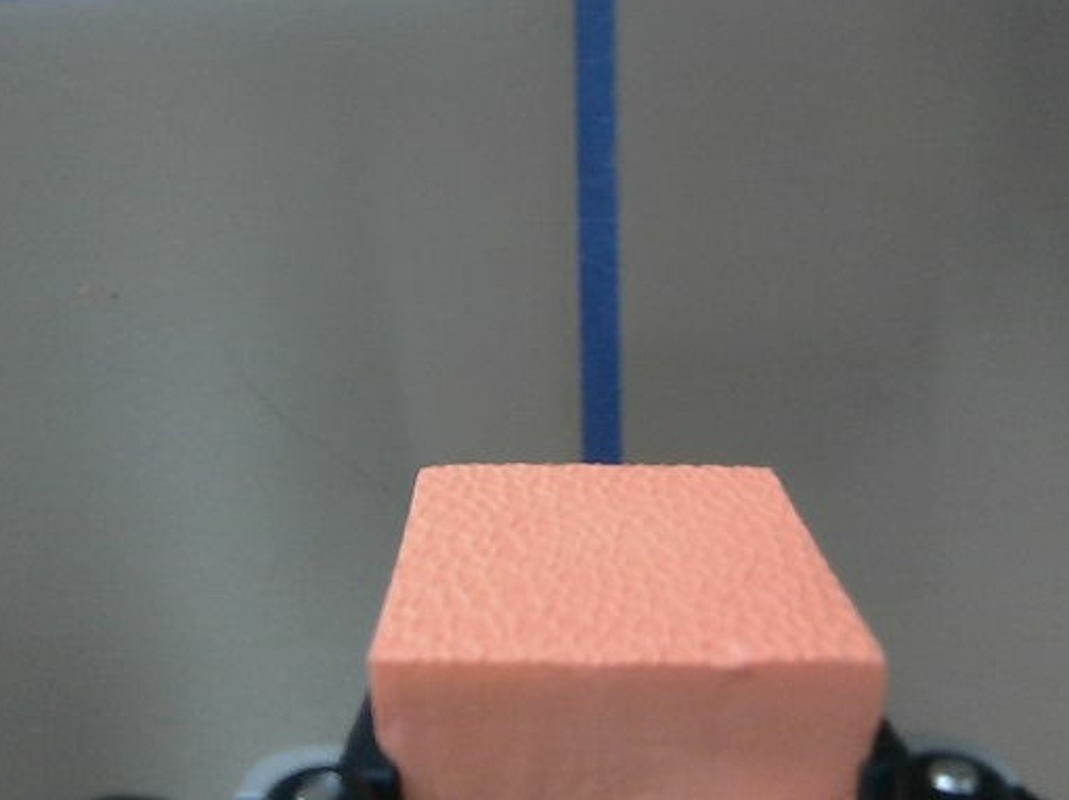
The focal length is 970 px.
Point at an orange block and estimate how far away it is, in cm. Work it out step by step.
Position in the image: (621, 650)
Endpoints: (372, 649), (879, 649)
Apparent size = 879 − 372 = 507 px
Actual size ≈ 5.6 cm
Distance from the camera = focal length × actual size / apparent size = 970 × 5.6 / 507 = 10.7 cm
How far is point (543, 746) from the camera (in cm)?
10.5
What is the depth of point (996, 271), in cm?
22.9
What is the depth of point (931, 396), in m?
0.232
